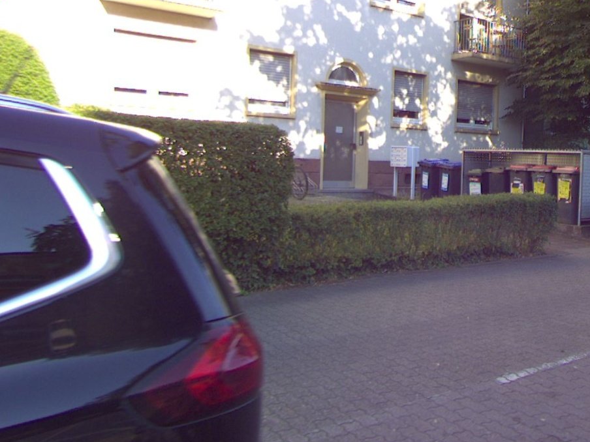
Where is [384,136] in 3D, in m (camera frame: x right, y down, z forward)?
(2.35, -2.12, 16.80)

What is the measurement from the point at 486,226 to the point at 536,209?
0.98 m

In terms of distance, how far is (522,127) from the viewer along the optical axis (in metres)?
19.4

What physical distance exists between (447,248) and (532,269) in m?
1.21

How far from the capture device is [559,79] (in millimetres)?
16054

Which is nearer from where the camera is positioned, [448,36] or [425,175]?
[425,175]

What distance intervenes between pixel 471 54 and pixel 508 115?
275cm

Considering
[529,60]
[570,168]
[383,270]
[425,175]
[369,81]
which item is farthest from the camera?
[529,60]

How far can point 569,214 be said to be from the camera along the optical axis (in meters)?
11.4

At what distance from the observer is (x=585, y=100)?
56.7 ft

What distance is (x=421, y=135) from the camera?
17.4 meters

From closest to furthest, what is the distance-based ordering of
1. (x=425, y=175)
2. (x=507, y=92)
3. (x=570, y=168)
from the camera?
(x=570, y=168) < (x=425, y=175) < (x=507, y=92)

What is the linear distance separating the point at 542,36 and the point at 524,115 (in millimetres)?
2462

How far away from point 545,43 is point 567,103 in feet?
7.24

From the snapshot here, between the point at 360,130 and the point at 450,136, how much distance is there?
3023mm

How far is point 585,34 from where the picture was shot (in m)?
15.0

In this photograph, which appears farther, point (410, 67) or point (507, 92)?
point (507, 92)

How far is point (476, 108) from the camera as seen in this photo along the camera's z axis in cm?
1860

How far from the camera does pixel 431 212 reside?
8.36 metres

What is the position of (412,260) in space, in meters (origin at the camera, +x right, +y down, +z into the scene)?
(1.53, 0.50, 8.30)

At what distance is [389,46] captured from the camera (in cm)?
1659

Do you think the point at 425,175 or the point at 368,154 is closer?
the point at 425,175

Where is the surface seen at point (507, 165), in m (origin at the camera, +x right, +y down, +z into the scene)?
(4.38, -1.08, 12.88)
